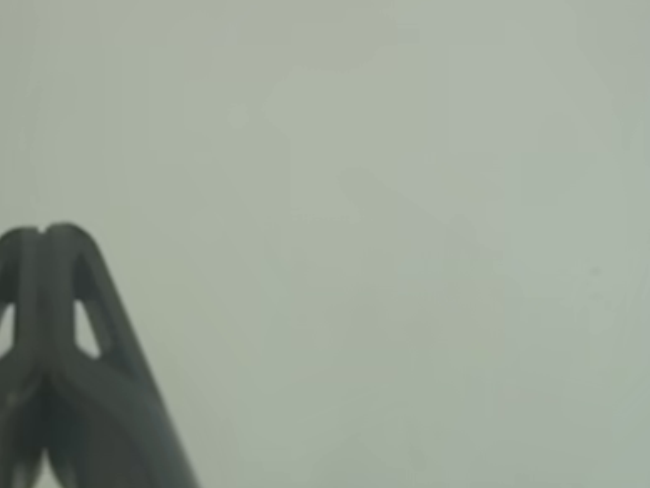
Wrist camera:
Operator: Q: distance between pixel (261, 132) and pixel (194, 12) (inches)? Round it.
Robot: 5 inches
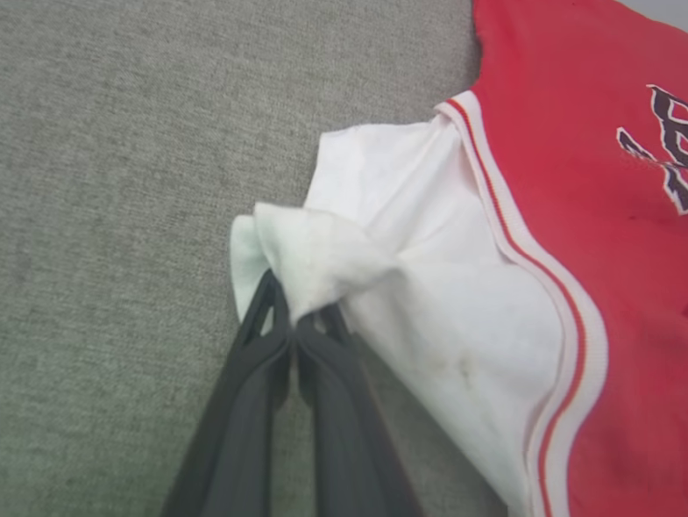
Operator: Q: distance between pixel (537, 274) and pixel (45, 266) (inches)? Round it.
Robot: 6 inches
